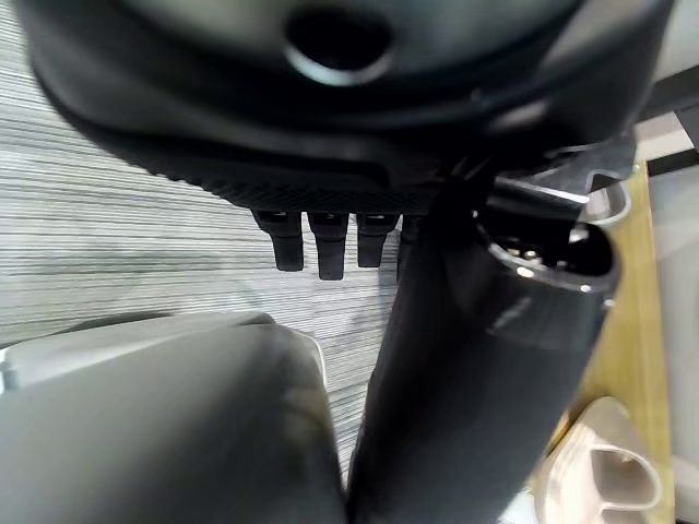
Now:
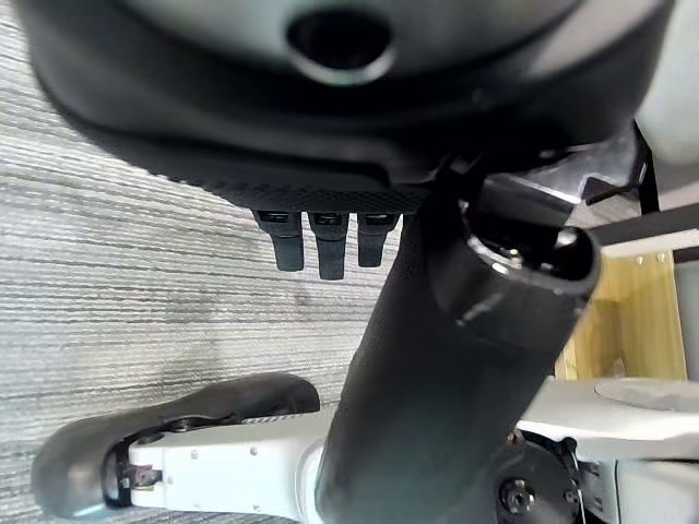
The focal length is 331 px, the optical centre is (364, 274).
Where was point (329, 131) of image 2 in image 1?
on the gripper
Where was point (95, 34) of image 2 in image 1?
on the gripper
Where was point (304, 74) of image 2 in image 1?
on the gripper
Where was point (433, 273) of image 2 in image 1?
on the gripper
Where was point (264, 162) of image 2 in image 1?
on the gripper
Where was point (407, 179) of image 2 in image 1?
on the gripper
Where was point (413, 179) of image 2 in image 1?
on the gripper
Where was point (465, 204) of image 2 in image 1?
on the gripper
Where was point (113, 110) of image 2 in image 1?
on the gripper
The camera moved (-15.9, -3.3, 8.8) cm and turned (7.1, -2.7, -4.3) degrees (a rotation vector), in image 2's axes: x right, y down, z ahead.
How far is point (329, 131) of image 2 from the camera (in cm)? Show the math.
Match in image 1: it moves with the camera, so can't triangulate
Depth ≈ 4.9 cm
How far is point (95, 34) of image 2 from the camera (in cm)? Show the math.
Match in image 1: it moves with the camera, so can't triangulate
Depth ≈ 3.8 cm
